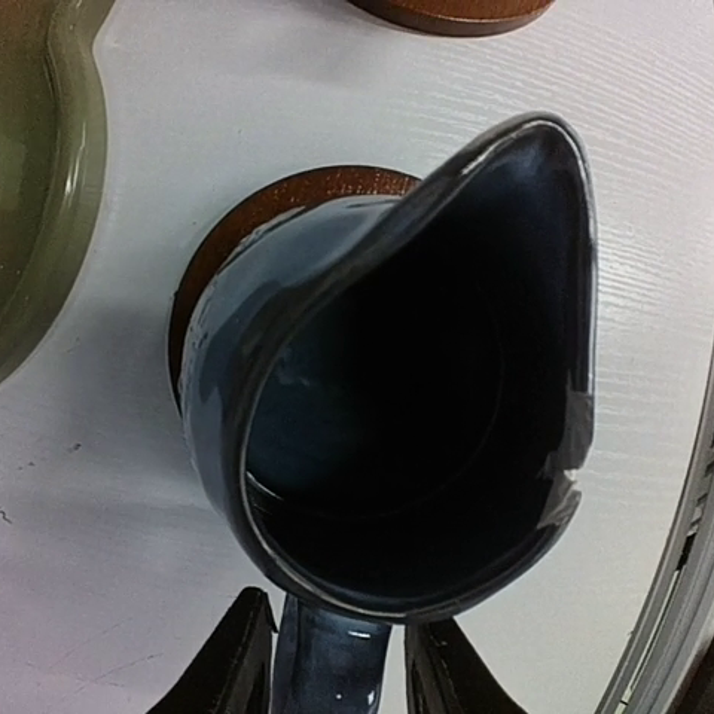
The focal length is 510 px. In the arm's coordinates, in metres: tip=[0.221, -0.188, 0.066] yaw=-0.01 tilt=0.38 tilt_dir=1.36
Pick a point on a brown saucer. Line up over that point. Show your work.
Brown saucer: pixel (307, 189)
Going straight down, the gripper lands at: (339, 610)
Error right in the picture ~ -0.005 m
Error up in the picture ~ 0.096 m
Picture right, in the arm's axes = (cos(yaw), sin(yaw)) = (cos(-0.01), sin(-0.01)) = (1.000, -0.010)
Picture up, in the arm's axes = (-sin(yaw), cos(yaw)) = (0.010, 1.000)
Move = error right * picture right + error up * picture up = -0.005 * (1.000, -0.010) + 0.096 * (0.010, 1.000) = (-0.004, 0.096) m
Goal = tip + move = (0.221, -0.188) + (-0.004, 0.096) = (0.217, -0.092) m
Distance to move = sqrt((-0.004)**2 + 0.096**2) = 0.096 m
Lined up before the move (within 0.02 m)? 0.096 >= 0.02, so no
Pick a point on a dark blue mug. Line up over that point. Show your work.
Dark blue mug: pixel (387, 375)
Going straight down, the gripper lands at: (339, 610)
Error right in the picture ~ 0.017 m
Error up in the picture ~ 0.042 m
Picture right, in the arm's axes = (cos(yaw), sin(yaw)) = (cos(-0.01), sin(-0.01)) = (1.000, -0.010)
Picture up, in the arm's axes = (-sin(yaw), cos(yaw)) = (0.010, 1.000)
Move = error right * picture right + error up * picture up = 0.017 * (1.000, -0.010) + 0.042 * (0.010, 1.000) = (0.017, 0.042) m
Goal = tip + move = (0.221, -0.188) + (0.017, 0.042) = (0.238, -0.146) m
Distance to move = sqrt(0.017**2 + 0.042**2) = 0.045 m
Lined up before the move (within 0.02 m)? 0.045 >= 0.02, so no
